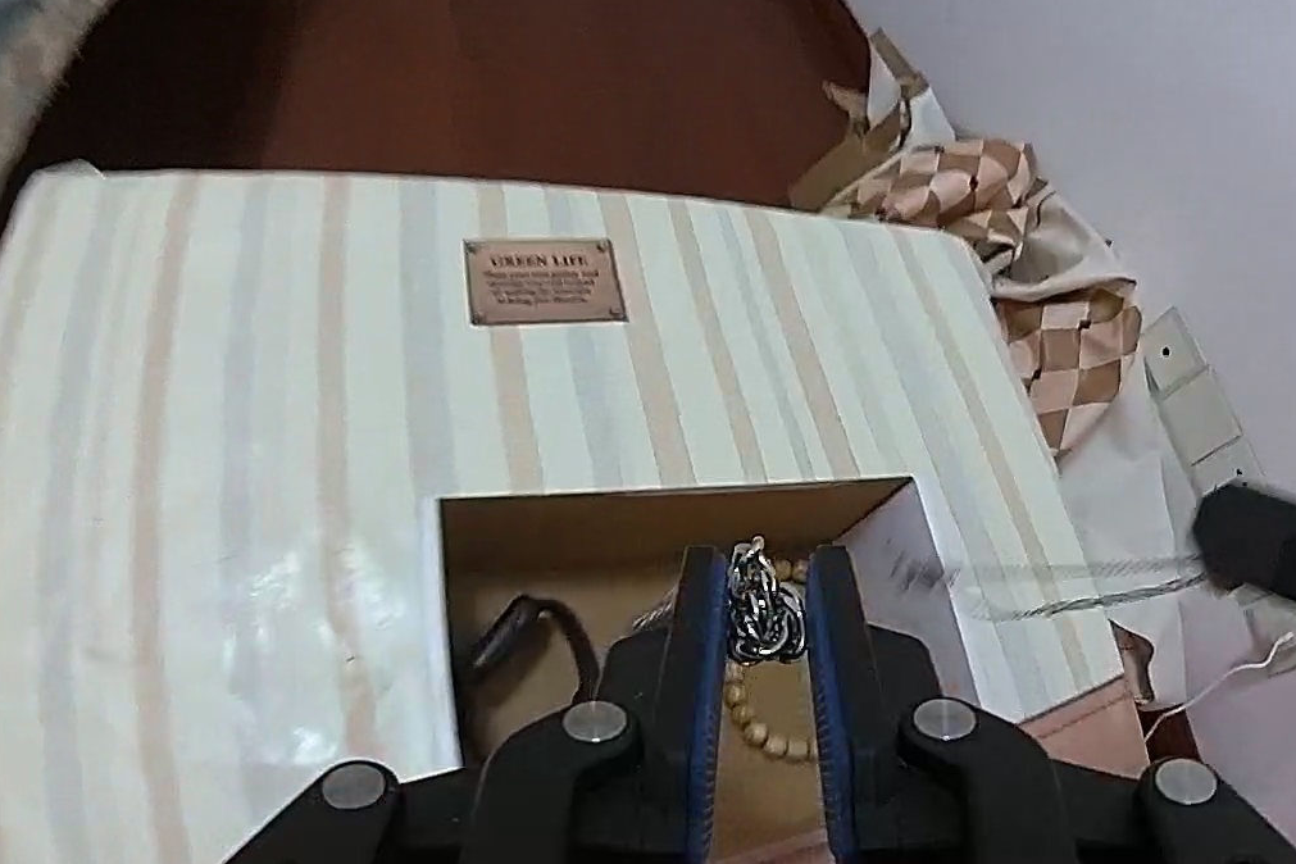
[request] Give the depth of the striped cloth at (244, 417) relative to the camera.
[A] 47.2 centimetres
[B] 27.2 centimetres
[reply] [B]
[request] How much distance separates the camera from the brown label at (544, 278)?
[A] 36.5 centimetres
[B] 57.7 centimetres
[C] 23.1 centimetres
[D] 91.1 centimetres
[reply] [A]
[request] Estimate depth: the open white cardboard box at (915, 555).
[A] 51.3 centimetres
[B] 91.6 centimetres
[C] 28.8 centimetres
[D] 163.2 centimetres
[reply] [C]
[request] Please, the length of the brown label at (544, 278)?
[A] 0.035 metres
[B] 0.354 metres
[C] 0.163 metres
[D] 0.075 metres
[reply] [D]
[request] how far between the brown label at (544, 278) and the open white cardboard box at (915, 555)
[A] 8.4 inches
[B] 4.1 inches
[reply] [A]
